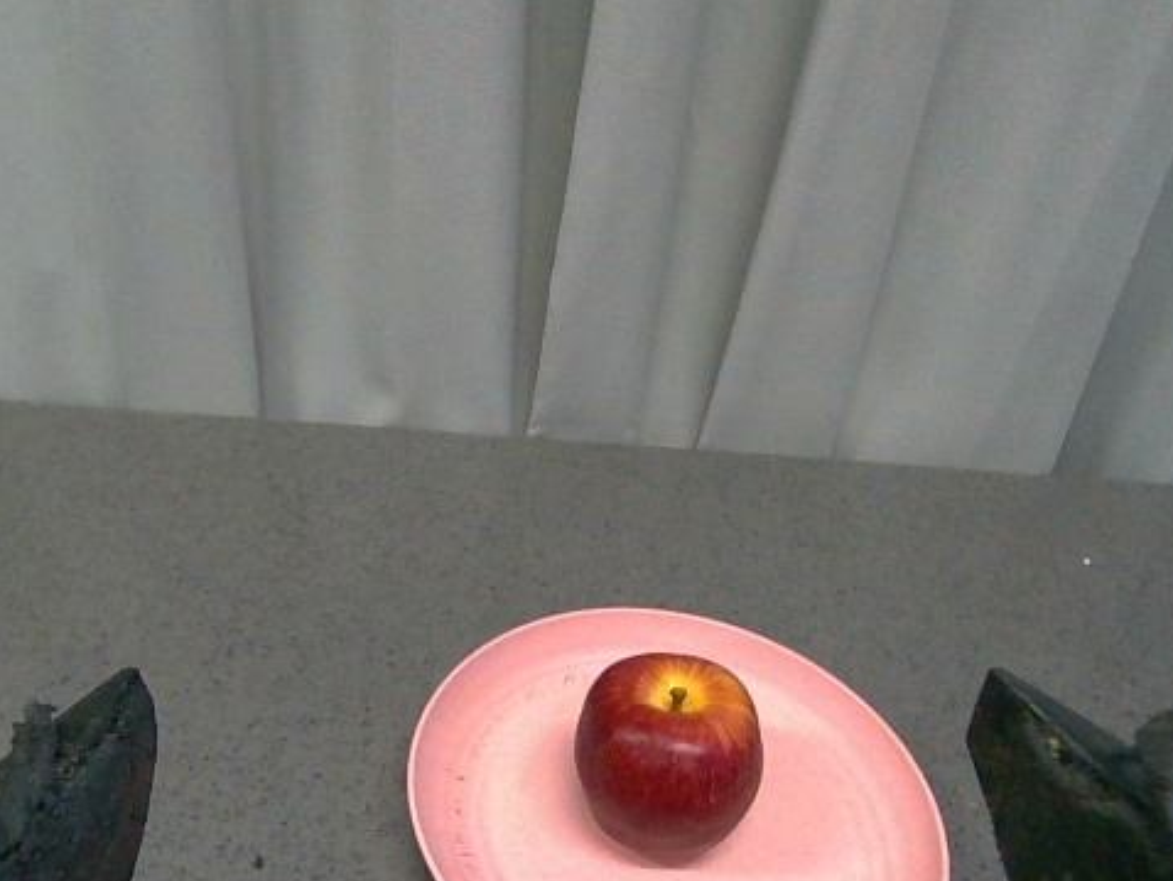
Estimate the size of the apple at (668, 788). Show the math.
Actual size ≈ 8.4 cm
Edges: (668, 654), (668, 862)
Size in pixels = 862 − 654 = 208 px
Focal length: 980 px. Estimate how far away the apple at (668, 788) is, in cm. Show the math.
Distance = focal length × actual size / size in pixels = 980 × 8.4 / 208 = 39.6 cm
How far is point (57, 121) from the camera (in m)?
0.624
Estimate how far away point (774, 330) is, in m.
0.665
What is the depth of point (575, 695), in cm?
48.6
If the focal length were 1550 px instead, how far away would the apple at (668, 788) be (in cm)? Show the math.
Distance = focal length × actual size / size in pixels = 1550 × 8.4 / 208 = 62.6 cm
